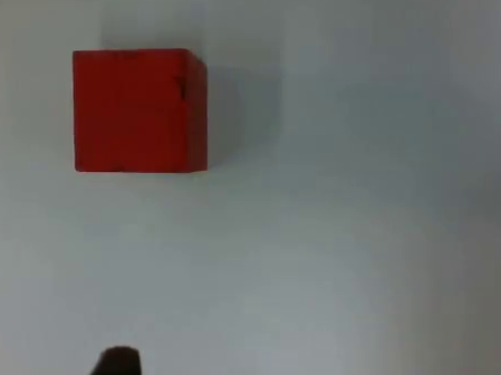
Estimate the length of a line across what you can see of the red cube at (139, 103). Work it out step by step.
True size: about 4.9 cm
Edges: (139, 50), (141, 172)
Size in the image = sqrt((141 - 139)^2 + (172 - 50)^2) = 122 px
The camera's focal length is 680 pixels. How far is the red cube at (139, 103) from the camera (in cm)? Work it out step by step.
Depth = focal length * true size / size in the image = 680 * 4.9 / 122 = 27.3 cm
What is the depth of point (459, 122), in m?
0.294
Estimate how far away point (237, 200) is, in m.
0.316
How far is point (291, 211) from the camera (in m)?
0.311
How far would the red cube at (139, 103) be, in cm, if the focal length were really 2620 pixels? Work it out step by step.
Depth = focal length * true size / size in the image = 2620 * 4.9 / 122 = 105.2 cm
